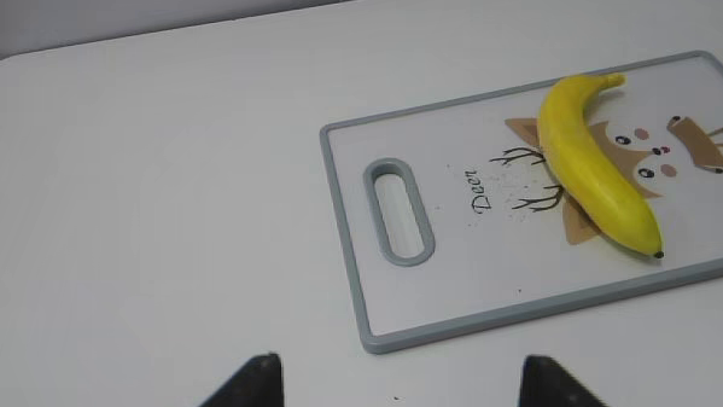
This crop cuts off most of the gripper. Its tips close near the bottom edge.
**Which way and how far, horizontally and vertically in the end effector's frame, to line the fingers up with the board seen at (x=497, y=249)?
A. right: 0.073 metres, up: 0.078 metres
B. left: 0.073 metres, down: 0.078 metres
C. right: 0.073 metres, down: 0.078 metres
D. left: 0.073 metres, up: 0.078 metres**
C

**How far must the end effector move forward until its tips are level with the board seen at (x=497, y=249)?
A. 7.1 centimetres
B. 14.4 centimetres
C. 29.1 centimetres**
C

